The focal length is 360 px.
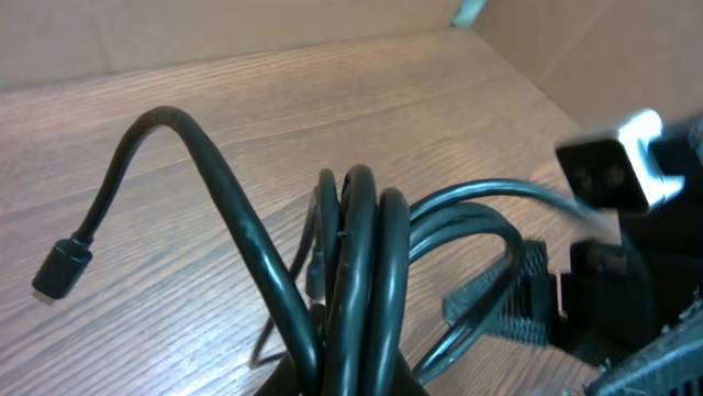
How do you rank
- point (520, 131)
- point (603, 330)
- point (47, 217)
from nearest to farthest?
1. point (603, 330)
2. point (47, 217)
3. point (520, 131)

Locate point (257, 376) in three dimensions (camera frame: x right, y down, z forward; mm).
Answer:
(-82, 153, 304)

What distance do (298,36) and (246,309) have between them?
431 millimetres

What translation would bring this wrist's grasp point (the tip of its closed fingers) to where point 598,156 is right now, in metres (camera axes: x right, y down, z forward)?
(0.120, -0.054, 0.076)

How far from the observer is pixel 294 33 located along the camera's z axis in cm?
55.9

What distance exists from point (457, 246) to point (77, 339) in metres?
0.39

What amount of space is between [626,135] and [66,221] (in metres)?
0.43

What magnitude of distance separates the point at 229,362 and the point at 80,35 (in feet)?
1.26

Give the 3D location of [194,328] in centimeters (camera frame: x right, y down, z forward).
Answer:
(-13.8, 11.4, 31.1)

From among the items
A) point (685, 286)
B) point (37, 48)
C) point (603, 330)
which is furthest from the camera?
point (37, 48)

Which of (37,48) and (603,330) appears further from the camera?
(37,48)

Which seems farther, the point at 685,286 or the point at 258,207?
the point at 258,207

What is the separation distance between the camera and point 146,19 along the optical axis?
417mm

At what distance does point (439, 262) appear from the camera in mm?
427

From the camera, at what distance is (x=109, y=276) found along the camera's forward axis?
31.4 centimetres

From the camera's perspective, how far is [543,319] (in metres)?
0.22

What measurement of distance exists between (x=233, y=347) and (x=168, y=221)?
0.14 metres

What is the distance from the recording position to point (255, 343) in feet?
1.04

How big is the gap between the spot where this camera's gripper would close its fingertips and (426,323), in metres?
0.31

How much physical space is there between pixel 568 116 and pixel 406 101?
378 mm

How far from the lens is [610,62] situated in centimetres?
63.9

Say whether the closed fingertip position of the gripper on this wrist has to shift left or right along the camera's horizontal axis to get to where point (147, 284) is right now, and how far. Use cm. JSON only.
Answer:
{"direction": "left", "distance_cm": 18.4}

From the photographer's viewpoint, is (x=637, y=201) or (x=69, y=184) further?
(x=69, y=184)

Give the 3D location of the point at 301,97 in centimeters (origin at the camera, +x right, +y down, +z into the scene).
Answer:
(-7.4, -14.6, 51.8)

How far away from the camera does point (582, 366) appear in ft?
1.32

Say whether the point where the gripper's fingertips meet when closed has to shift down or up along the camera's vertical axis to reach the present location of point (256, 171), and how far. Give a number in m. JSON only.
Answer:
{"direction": "up", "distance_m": 0.066}

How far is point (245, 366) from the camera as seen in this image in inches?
12.05
